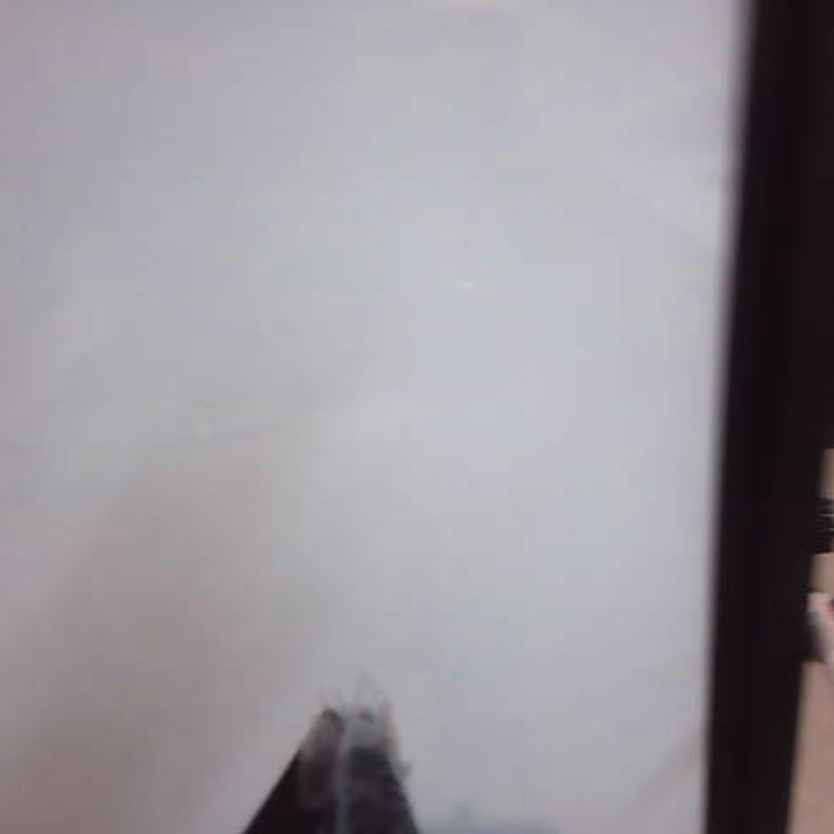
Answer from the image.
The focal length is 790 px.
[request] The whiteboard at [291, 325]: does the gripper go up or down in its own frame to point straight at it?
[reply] Down
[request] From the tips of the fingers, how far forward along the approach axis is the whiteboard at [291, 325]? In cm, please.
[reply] About 20.8 cm
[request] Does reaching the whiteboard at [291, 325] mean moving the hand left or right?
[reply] Left
